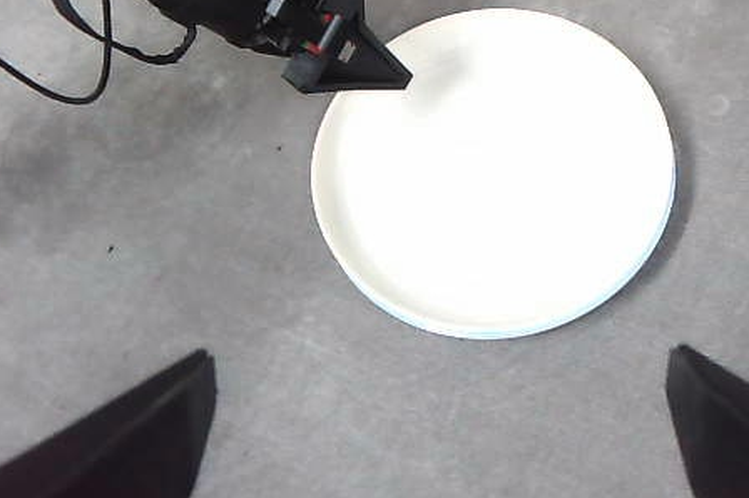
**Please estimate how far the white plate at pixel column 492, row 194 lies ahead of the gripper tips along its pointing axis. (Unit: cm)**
30.6

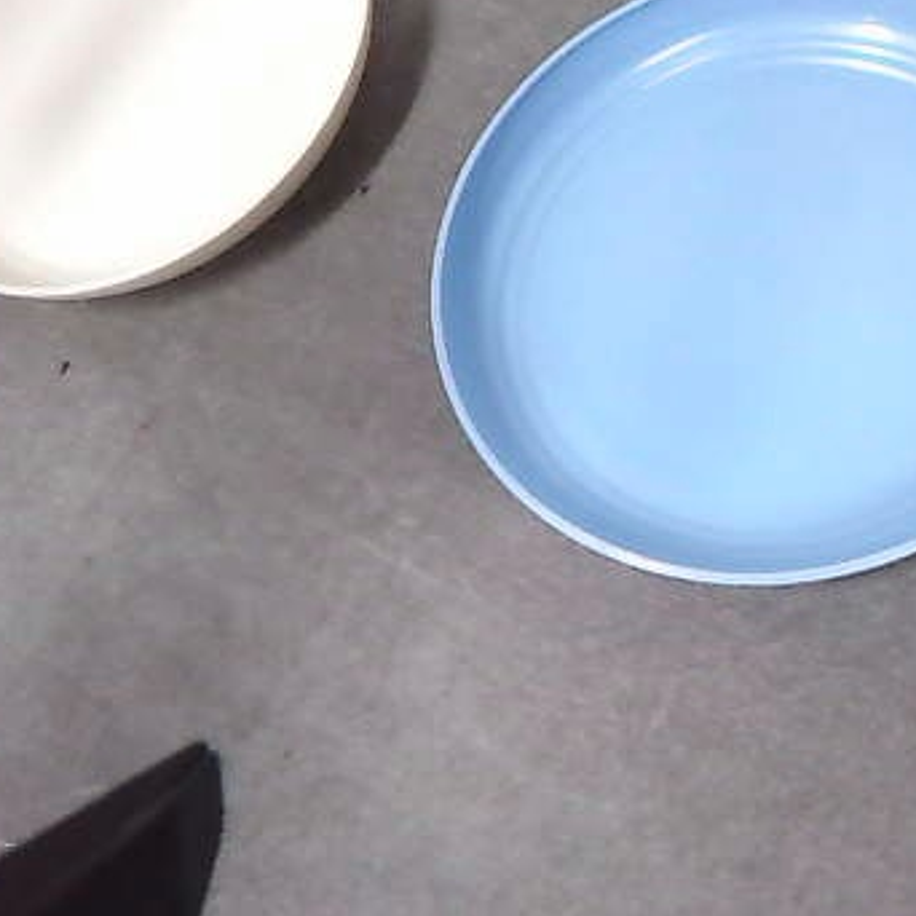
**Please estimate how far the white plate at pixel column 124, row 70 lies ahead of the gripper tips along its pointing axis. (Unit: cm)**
37.5

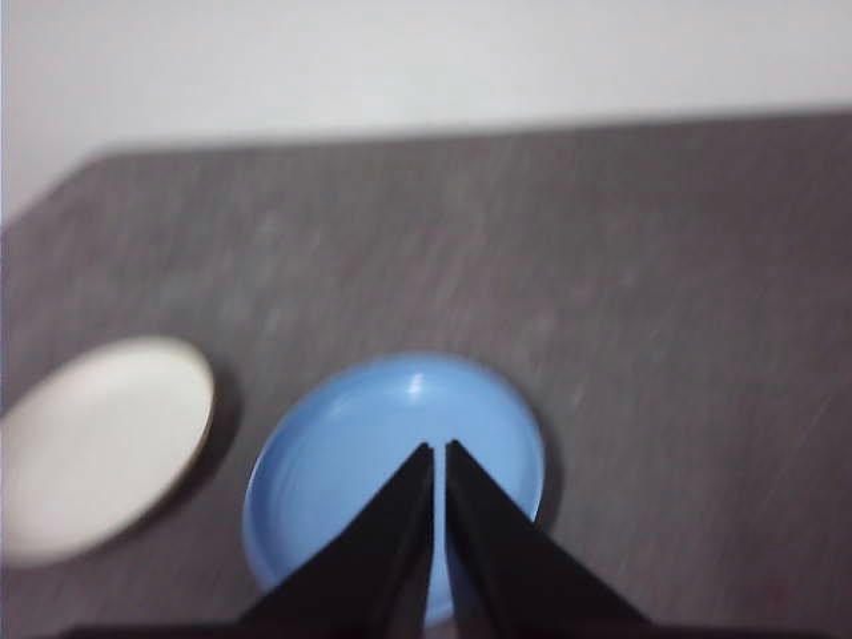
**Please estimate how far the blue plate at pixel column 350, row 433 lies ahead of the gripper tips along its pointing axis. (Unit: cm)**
28.1

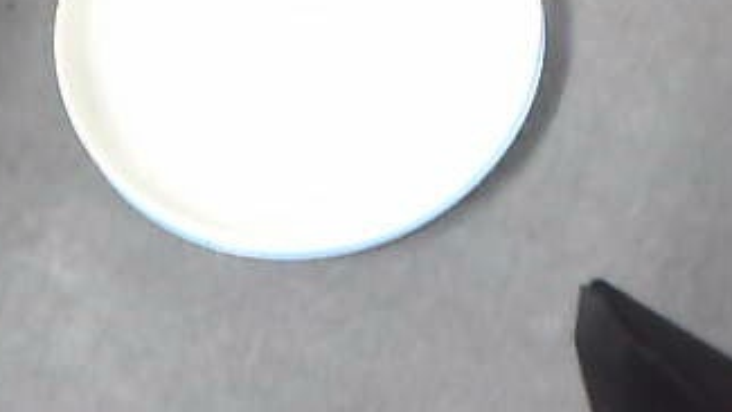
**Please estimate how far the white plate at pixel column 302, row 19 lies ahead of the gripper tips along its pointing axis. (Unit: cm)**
32.6

